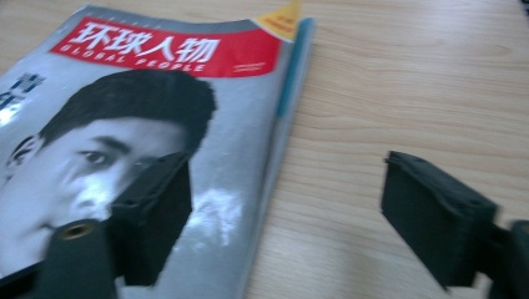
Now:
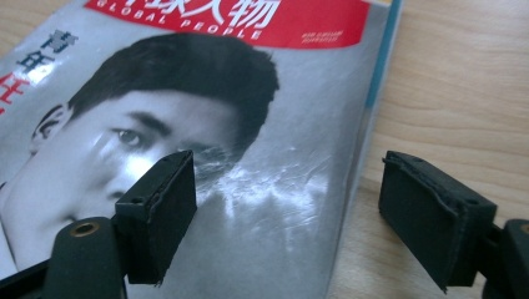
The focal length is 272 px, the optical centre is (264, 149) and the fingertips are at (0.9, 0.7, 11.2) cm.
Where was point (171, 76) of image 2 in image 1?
[129, 106]
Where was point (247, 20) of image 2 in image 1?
[192, 56]
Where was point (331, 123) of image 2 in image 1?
[254, 132]
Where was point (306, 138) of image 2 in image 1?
[236, 145]
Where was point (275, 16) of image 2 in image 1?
[214, 53]
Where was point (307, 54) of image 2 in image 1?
[238, 81]
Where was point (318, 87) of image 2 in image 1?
[246, 106]
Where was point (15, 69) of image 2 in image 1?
out of view
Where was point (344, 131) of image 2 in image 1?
[263, 137]
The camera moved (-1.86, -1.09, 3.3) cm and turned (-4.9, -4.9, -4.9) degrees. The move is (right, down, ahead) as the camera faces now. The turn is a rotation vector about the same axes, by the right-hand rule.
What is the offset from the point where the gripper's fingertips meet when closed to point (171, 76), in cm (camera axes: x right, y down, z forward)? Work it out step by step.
Same point in image 1: (129, 106)
Lens distortion: small, but there's too little parallax to triangulate reliably
Depth ≈ 14.4 cm
Right of the camera = (x - centre x) * depth / focal length = (171 - 264) * 14.4 / 272 = -4.9 cm
Down from the camera = (y - centre y) * depth / focal length = (76 - 149) * 14.4 / 272 = -3.9 cm
From the fingertips = (right, down, depth) - fingertips = (-4.9, -3.9, 14.4) - (0.9, 0.7, 11.2) = (-5.8, -4.6, 3.2) cm
Would closing now pinch that exact spot? no
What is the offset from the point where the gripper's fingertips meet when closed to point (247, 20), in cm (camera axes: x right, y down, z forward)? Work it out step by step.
Same point in image 1: (192, 56)
Lens distortion: small
Without the rotation = (192, 56) rotated by (4.9, 4.9, 4.9) degrees = (224, 26)
Parallax in x = 224 - 247 = -23 px
Pixels from centre = 224 - 264 = -40 px
Depth = (focal length * move right - pixels from centre * move ahead) / parallax = (272 * (-1.86) - (-40) * 3.3) / (-23) = (-505.92 - (-132)) / (-23) = -373.92 / (-23) = 16.3 cm
Right of the camera = (x - centre x) * depth / focal length = (247 - 264) * 16.3 / 272 = -1.0 cm
Down from the camera = (y - centre y) * depth / focal length = (20 - 149) * 16.3 / 272 = -7.7 cm
From the fingertips = (right, down, depth) - fingertips = (-1.0, -7.7, 16.3) - (0.9, 0.7, 11.2) = (-1.9, -8.4, 5.1) cm
Would closing now pinch that exact spot? no
